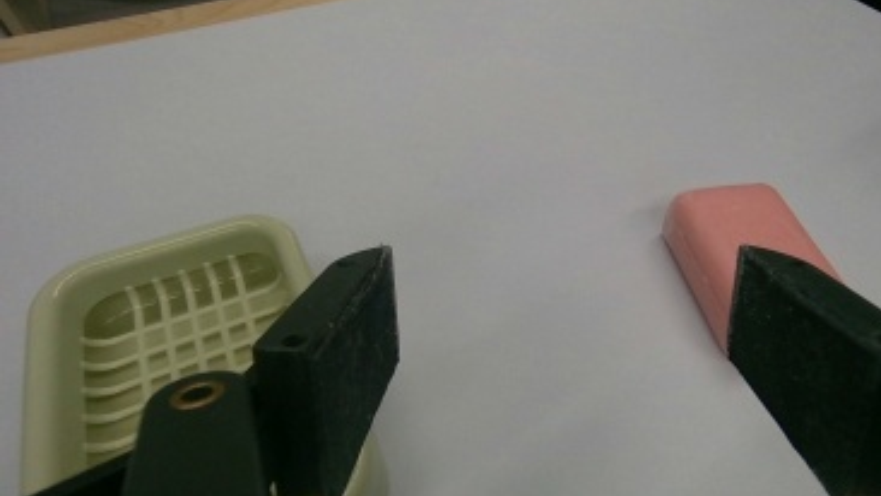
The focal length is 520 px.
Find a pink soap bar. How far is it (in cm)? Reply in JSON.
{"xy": [725, 217], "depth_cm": 22.6}
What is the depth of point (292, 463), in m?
0.070
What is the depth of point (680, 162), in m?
0.288
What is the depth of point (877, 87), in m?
0.352
